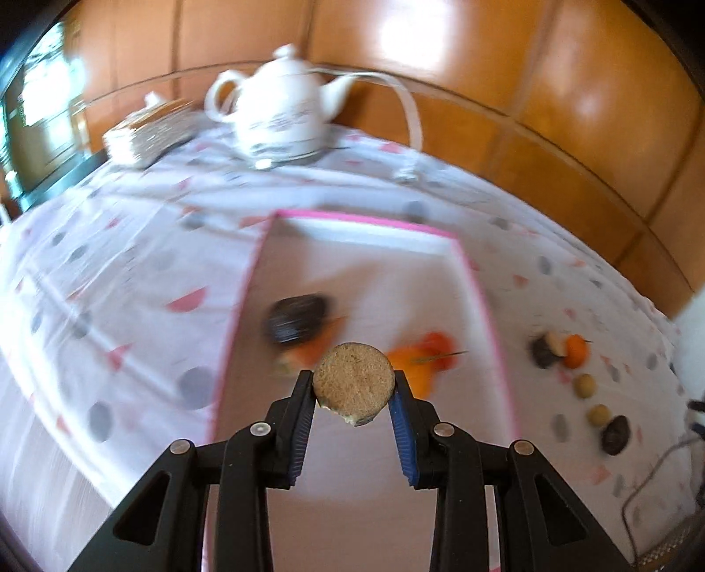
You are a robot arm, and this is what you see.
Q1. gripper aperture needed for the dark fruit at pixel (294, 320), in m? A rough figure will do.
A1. 0.04 metres.

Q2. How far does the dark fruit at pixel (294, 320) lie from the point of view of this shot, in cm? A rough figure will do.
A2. 17 centimetres.

